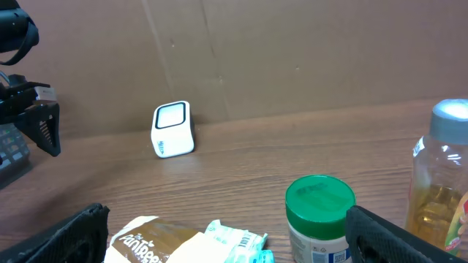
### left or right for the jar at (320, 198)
Right.

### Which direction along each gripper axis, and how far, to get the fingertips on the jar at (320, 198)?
0.084 meters right, 0.082 meters down, 0.108 meters forward.

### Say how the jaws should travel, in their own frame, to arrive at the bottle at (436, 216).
0.173 meters right, 0.078 meters down, 0.081 meters forward.

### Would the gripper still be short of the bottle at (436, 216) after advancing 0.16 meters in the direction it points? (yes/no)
No.

